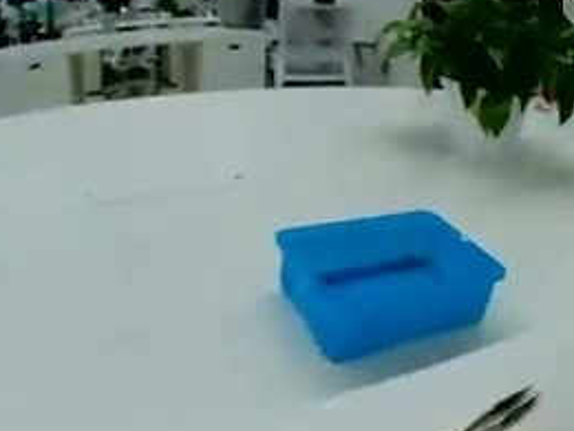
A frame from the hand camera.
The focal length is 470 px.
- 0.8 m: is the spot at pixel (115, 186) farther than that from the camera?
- no
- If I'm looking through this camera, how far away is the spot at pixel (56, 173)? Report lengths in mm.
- Close to 633 mm.
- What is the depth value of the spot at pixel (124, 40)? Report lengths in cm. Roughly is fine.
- 262 cm, roughly.
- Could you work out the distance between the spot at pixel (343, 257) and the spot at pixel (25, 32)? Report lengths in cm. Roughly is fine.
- About 549 cm apart.
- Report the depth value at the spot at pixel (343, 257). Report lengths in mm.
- I'd say 424 mm.
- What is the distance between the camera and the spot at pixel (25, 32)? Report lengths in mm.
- Approximately 4457 mm.
